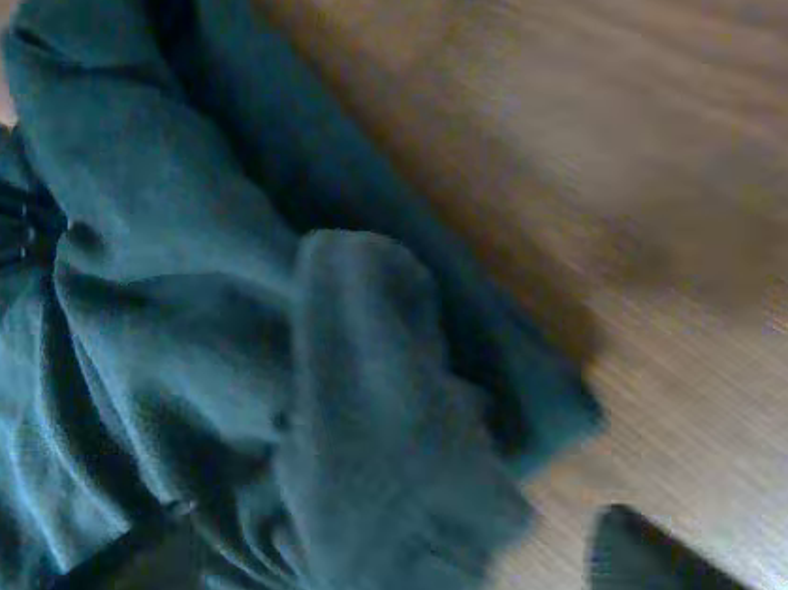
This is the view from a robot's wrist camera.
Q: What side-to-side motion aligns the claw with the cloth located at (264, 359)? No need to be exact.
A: left 3 centimetres
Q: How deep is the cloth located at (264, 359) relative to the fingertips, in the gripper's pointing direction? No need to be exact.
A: about 5 centimetres
